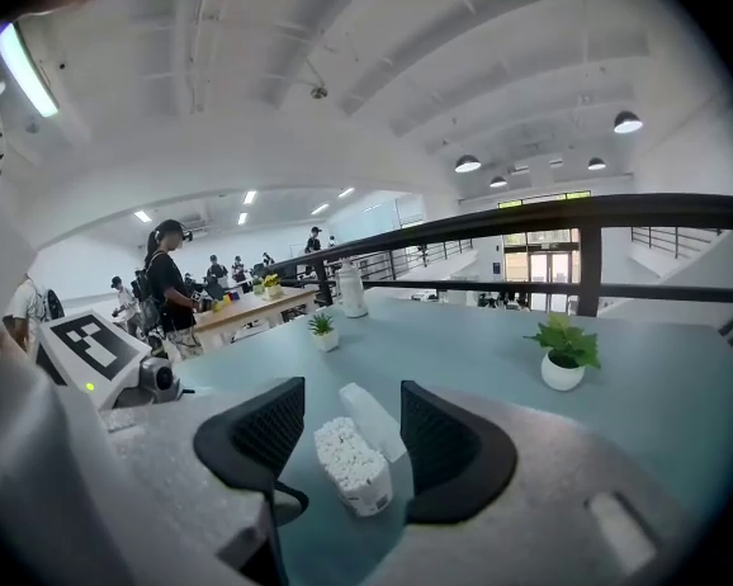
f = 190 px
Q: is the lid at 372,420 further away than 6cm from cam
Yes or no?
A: Yes
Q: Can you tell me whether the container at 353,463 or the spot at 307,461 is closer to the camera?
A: container at 353,463
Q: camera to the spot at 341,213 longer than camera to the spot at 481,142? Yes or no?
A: Yes
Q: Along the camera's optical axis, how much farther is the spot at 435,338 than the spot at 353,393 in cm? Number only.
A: 26.1
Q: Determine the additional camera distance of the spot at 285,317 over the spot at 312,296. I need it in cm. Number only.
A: 115.1
